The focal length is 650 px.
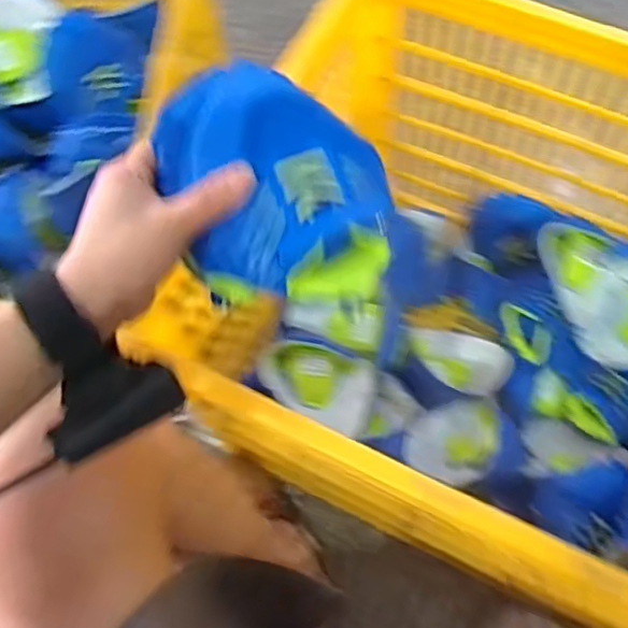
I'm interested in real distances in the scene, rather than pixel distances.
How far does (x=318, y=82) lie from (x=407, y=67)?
45.4 centimetres

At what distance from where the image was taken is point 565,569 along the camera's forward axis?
547 millimetres

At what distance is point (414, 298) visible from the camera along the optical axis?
0.90 meters

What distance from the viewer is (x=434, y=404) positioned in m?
0.83

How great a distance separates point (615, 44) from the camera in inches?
23.49

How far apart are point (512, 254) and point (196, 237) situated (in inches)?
24.93

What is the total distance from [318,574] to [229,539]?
0.17 metres

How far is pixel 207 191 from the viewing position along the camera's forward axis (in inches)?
14.06

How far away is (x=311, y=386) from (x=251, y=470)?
0.18m

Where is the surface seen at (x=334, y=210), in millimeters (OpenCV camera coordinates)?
(14, -62, 375)

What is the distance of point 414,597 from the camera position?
0.79 metres

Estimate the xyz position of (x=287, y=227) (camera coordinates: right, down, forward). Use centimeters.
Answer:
(-1.3, -5.0, 36.6)

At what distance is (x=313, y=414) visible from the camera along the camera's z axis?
2.354 ft

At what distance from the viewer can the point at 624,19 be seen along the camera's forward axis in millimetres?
1220

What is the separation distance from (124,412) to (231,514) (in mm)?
277

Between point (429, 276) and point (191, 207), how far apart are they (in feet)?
1.89

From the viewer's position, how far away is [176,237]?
1.175ft

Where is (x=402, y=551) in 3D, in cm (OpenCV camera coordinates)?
(11.2, 28.5, 80.3)
